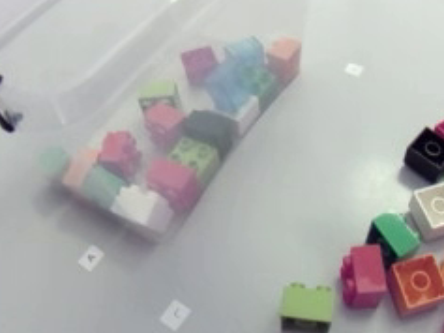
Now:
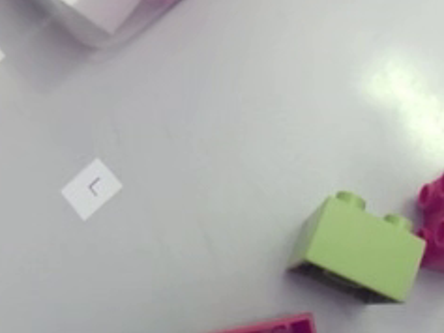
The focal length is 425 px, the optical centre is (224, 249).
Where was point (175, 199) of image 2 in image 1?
[218, 309]
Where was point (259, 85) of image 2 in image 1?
[245, 242]
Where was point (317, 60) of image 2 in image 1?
[272, 220]
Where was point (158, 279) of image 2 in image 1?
out of view
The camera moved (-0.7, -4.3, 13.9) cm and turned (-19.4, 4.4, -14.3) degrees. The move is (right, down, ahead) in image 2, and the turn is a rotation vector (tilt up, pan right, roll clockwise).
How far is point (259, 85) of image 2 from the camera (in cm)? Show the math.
Same point in image 1: (245, 242)
Lens distortion: too large to triangulate
Estimated depth ≈ 14.8 cm
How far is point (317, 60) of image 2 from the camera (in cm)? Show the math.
Same point in image 1: (272, 220)
Lens distortion: too large to triangulate
Estimated depth ≈ 15.0 cm
